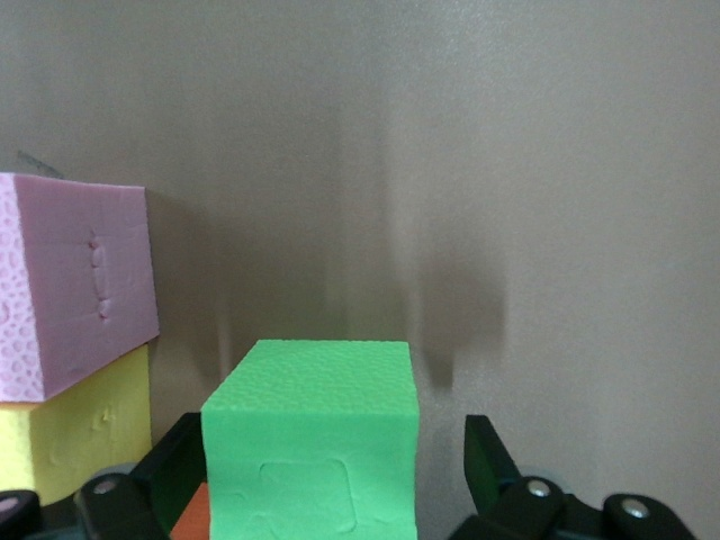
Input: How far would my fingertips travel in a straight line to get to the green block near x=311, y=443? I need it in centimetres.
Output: roughly 5 centimetres
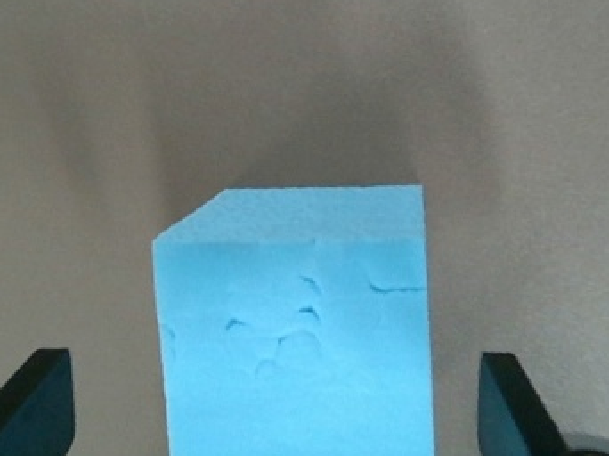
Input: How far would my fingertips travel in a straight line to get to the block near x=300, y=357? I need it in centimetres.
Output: roughly 2 centimetres
